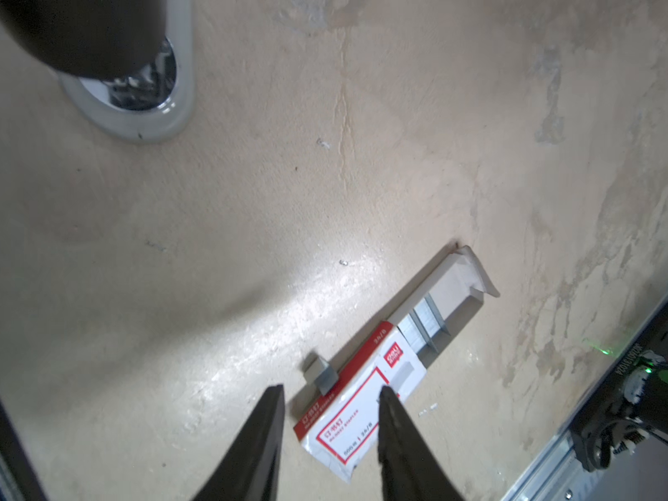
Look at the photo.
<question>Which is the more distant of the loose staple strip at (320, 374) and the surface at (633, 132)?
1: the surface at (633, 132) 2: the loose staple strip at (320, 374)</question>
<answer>1: the surface at (633, 132)</answer>
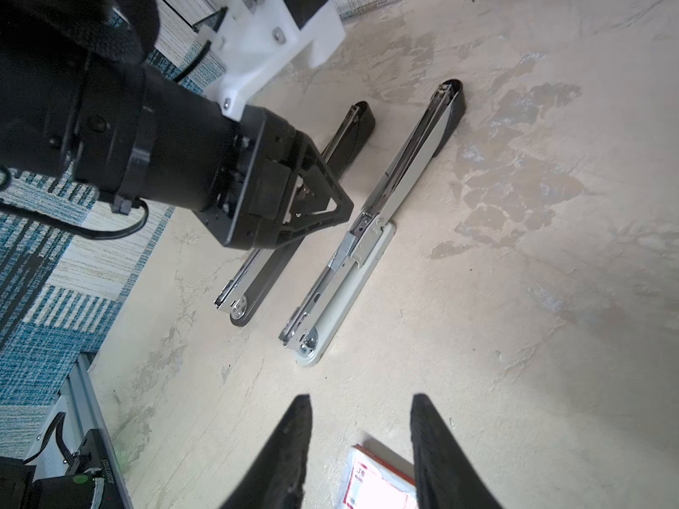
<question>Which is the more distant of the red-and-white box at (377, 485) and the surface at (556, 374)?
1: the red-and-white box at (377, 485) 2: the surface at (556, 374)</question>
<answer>1: the red-and-white box at (377, 485)</answer>
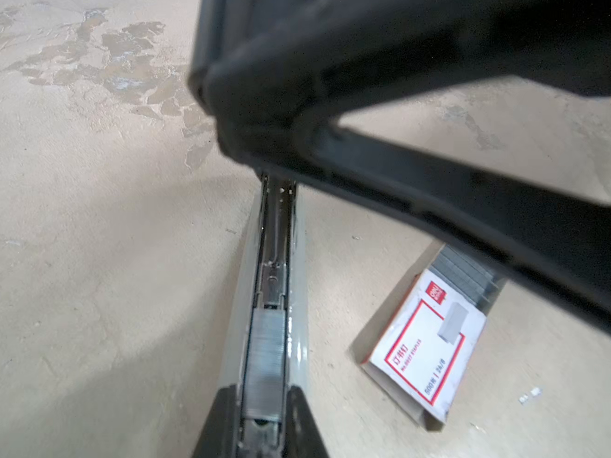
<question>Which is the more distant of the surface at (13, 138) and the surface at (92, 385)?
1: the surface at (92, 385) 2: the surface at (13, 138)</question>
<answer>2: the surface at (13, 138)</answer>
